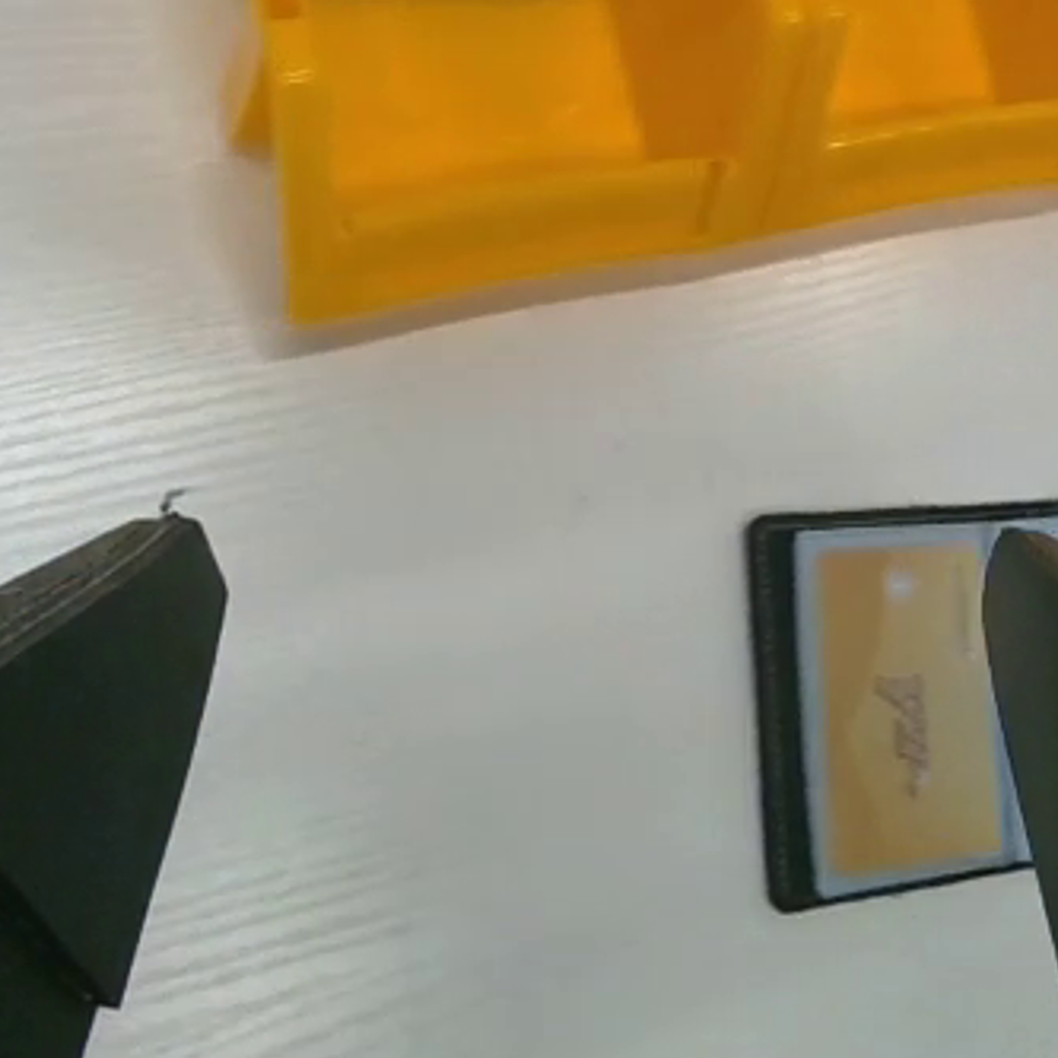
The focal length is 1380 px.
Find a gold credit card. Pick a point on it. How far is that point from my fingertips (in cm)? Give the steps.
Where the fingertips would meet: pixel (594, 550), depth ≈ 14.9 cm
Gold credit card: pixel (913, 754), depth ≈ 37.4 cm
Forward = object depth - fingertip depth = 37.4 - 14.9 = 22.5 cm
Right of the fingertips ≈ 7.9 cm
Down from the fingertips ≈ 8.1 cm
Straight-line distance = sqrt(forward^2 + right^2 + down^2) = sqrt(22.5^2 + 7.9^2 + 8.1^2) = 25.2 cm
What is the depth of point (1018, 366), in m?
0.415
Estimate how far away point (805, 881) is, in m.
0.358
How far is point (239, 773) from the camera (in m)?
0.315
